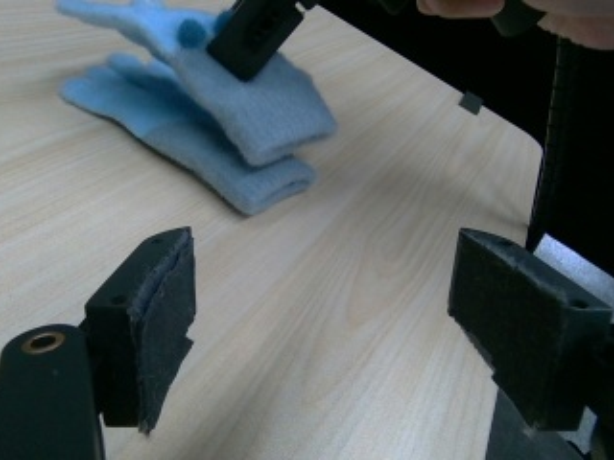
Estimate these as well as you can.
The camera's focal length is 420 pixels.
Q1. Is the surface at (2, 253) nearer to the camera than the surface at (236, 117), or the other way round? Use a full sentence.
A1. Of the surface at (2, 253) and the surface at (236, 117), the one nearer the lens is the surface at (2, 253).

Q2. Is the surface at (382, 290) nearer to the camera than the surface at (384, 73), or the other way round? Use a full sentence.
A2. Of the surface at (382, 290) and the surface at (384, 73), the one nearer the lens is the surface at (382, 290).

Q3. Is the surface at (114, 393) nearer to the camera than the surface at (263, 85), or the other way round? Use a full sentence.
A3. Of the surface at (114, 393) and the surface at (263, 85), the one nearer the lens is the surface at (114, 393).

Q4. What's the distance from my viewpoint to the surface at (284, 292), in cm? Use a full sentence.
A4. The surface at (284, 292) appears at a camera distance of 17.7 cm.

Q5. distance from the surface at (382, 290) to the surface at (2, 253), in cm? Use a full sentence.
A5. The distance from the surface at (382, 290) to the surface at (2, 253) is 15.6 cm.

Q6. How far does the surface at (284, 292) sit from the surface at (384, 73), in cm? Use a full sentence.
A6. The distance of the surface at (384, 73) from the surface at (284, 292) is about 29.6 cm.

